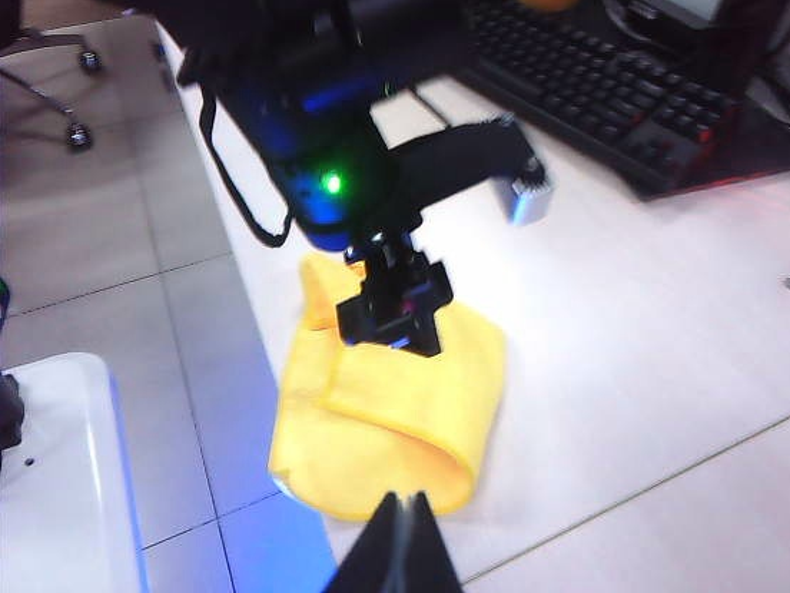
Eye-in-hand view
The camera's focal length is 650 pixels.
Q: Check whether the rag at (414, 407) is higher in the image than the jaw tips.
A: Yes.
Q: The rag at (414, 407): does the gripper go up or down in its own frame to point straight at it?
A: It's down in the gripper's frame.
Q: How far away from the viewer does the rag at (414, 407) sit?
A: It's 0.430 meters away.
